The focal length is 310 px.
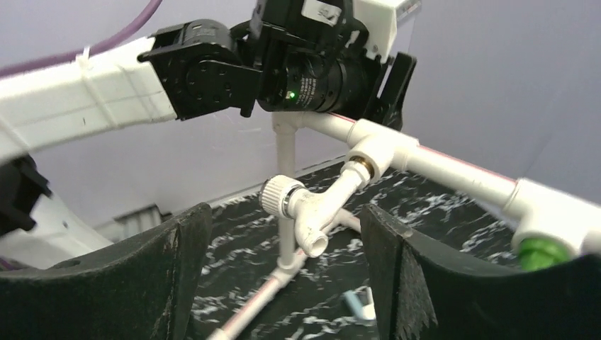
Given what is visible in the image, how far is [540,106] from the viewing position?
1.969ft

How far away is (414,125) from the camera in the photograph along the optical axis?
2.982 ft

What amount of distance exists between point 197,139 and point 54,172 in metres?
0.277

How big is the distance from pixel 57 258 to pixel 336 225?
0.514 metres

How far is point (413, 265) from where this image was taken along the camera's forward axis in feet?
0.266

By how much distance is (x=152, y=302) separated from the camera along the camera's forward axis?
3.54 inches

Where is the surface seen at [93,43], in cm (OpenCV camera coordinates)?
(-34.5, -21.5, 50.4)

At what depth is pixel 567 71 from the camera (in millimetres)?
546

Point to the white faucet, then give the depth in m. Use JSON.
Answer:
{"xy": [312, 211], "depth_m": 0.242}

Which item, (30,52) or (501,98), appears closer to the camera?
(30,52)

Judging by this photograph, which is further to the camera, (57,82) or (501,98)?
(501,98)

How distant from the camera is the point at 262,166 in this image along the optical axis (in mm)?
850

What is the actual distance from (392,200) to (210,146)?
466 millimetres

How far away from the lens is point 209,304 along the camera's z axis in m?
0.569

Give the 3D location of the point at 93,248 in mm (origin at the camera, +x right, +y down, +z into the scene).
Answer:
(-240, 88, 352)

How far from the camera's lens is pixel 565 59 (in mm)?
544

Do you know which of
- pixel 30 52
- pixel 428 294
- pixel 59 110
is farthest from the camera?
pixel 30 52

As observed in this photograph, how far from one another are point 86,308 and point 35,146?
0.825ft
